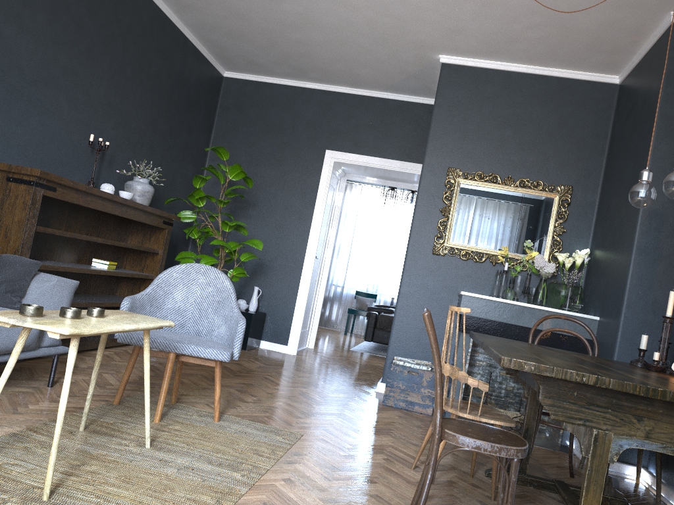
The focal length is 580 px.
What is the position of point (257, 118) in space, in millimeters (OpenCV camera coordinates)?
(-907, -1626, 6622)

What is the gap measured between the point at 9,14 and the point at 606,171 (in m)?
4.47

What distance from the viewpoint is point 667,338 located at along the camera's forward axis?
2917mm

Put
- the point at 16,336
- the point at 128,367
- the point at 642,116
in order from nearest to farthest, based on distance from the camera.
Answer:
the point at 16,336 < the point at 128,367 < the point at 642,116

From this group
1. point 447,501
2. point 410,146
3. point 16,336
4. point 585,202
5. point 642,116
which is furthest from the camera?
point 410,146

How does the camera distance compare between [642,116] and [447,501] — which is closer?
[447,501]

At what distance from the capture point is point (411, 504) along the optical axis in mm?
2377

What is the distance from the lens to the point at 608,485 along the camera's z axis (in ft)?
9.77

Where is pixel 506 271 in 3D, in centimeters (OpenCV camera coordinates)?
(139, 8, 478)

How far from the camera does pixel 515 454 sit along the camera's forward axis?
204 cm

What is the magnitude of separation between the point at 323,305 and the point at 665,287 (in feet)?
25.2

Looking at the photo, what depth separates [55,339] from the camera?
310 cm

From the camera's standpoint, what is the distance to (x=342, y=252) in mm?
10959

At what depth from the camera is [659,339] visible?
12.2ft

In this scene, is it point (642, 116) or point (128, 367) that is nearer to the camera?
point (128, 367)

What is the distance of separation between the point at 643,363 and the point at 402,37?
10.9 feet

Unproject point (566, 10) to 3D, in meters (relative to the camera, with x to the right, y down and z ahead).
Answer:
(1.58, -1.74, 4.02)

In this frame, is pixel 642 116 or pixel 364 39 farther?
pixel 364 39

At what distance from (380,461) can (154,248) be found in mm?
3134

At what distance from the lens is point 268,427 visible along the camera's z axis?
318 cm

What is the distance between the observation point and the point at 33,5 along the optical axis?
3726 mm

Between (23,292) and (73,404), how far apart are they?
63 cm

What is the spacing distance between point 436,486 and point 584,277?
9.16 feet
